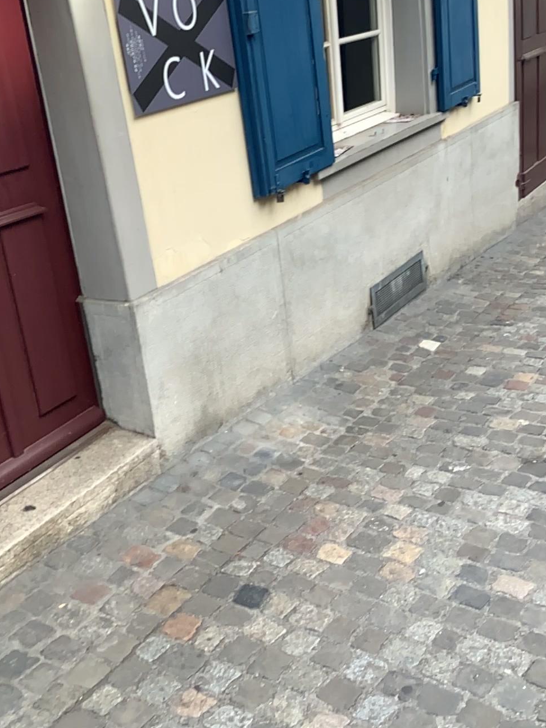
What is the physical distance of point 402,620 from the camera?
94.2 inches

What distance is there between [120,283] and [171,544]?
865mm

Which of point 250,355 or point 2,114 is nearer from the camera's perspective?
point 2,114

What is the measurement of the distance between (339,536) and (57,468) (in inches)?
38.2

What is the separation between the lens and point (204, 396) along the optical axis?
347cm

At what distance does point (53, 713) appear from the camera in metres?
2.16

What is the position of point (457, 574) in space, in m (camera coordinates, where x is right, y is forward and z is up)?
(0.52, 2.57, -0.59)

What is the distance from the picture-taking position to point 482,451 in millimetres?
3286

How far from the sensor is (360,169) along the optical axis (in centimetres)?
439

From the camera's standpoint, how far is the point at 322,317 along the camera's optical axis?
4.15 meters

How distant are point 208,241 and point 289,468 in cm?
90

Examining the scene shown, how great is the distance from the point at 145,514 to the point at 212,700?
90cm

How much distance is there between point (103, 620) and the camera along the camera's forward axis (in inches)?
97.6

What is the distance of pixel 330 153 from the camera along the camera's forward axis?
4108mm

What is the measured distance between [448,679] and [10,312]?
170 cm

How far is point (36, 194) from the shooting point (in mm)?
2904

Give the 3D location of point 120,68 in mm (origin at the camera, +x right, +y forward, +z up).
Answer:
(-491, 2853, 949)

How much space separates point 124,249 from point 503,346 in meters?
2.11

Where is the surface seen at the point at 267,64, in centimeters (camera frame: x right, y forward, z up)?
(-2, 349, 118)
